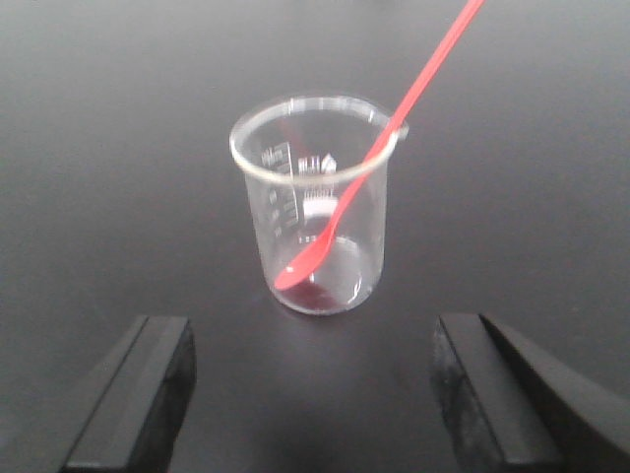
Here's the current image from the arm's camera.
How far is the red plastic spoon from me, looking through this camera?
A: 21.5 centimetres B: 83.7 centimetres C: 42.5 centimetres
A
